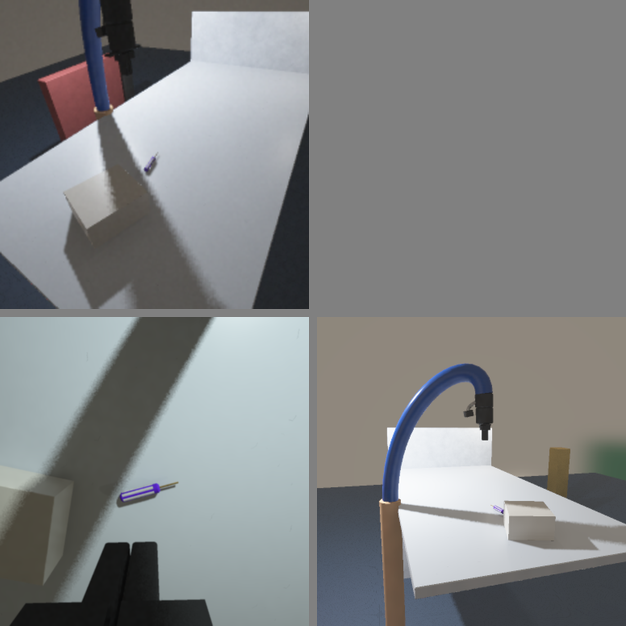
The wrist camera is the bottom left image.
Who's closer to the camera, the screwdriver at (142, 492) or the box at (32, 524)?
The box.
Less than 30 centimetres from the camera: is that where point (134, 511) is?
No.
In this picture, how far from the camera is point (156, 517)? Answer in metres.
About 0.406 metres.
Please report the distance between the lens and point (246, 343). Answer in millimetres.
About 343 millimetres.
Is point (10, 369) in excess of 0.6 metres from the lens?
No.
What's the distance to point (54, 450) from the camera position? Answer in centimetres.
About 37.8 centimetres.
